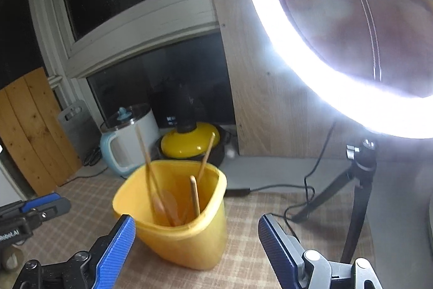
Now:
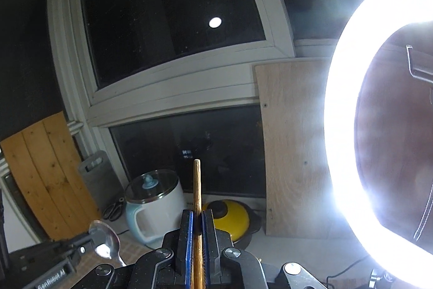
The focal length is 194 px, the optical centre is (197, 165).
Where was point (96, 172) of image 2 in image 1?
[76, 121]
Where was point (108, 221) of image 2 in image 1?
[87, 167]
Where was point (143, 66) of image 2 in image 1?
[116, 13]
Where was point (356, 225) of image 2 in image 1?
[306, 76]
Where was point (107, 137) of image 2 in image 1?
[85, 87]
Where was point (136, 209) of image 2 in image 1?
[109, 137]
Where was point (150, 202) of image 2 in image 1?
[123, 129]
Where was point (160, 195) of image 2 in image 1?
[132, 120]
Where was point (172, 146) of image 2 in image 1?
[145, 82]
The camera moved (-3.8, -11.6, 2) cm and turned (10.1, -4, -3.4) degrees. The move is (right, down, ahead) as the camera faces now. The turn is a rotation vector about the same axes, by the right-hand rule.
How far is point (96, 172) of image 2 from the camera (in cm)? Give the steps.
In image 1: (76, 121)
Lens distortion: too large to triangulate
Depth ≈ 69.9 cm
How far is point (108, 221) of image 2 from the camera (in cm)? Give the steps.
In image 1: (87, 167)
Lens distortion: too large to triangulate
Depth ≈ 67.4 cm
